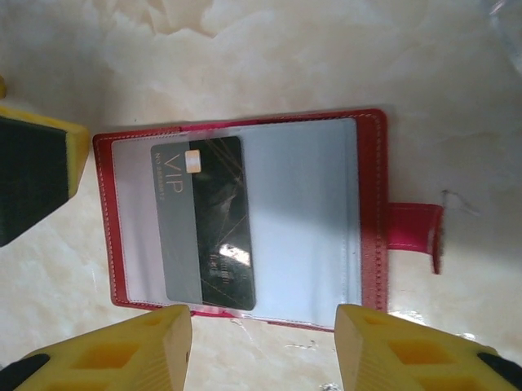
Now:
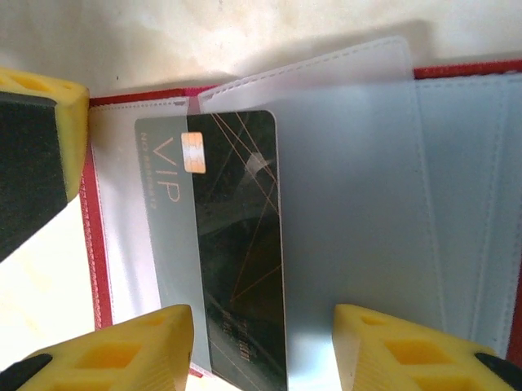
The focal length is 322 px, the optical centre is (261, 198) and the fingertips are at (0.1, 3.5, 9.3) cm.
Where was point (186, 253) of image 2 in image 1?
[184, 225]
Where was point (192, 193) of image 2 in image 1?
[191, 186]
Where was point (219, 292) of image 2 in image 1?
[209, 243]
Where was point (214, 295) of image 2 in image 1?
[205, 246]
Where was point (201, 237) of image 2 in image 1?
[196, 211]
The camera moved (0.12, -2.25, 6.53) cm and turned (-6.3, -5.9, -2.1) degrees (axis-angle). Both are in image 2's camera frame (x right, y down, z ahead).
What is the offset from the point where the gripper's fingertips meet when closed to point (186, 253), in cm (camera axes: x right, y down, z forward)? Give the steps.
In image 1: (184, 225)
Lens distortion: small
Corrected for the turn = (184, 225) rotated by (6.3, 5.9, 2.1) degrees = (218, 187)
Shift in y = 187 - 253 = -66 px
Pixels from centre = 187 - 198 = -11 px
Depth = (focal length * move down - pixels from centre * move ahead) / shift = (322 * (-2.25) - (-11) * 6.53) / (-66) = (-724.5 - (-71.83)) / (-66) = -652.67 / (-66) = 9.9 cm
Right of the camera = (x - centre x) * depth / focal length = (186 - 261) * 9.9 / 322 = -2.3 cm
Down from the camera = (y - centre y) * depth / focal length = (253 - 198) * 9.9 / 322 = 1.7 cm
From the fingertips = (right, down, depth) - fingertips = (-2.3, 1.7, 9.9) - (0.1, 3.5, 9.3) = (-2.4, -1.8, 0.6) cm
If I closed now, would that point be between the fingertips? maybe
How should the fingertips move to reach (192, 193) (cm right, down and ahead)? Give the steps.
In image 1: (191, 186)
Lens distortion: small
Corrected for the turn = (191, 186) rotated by (6.3, 5.9, 2.1) degrees = (226, 149)
Shift in y = 149 - 193 = -44 px
Pixels from centre = 149 - 198 = -49 px
Depth = (focal length * move down - pixels from centre * move ahead) / shift = (322 * (-2.25) - (-49) * 6.53) / (-44) = (-724.5 - (-319.97)) / (-44) = -404.53 / (-44) = 9.2 cm
Right of the camera = (x - centre x) * depth / focal length = (192 - 261) * 9.2 / 322 = -2.0 cm
Down from the camera = (y - centre y) * depth / focal length = (193 - 198) * 9.2 / 322 = -0.1 cm
From the fingertips = (right, down, depth) - fingertips = (-2.0, -0.1, 9.2) - (0.1, 3.5, 9.3) = (-2.1, -3.6, -0.1) cm
If I closed now, would that point be between the fingertips? no
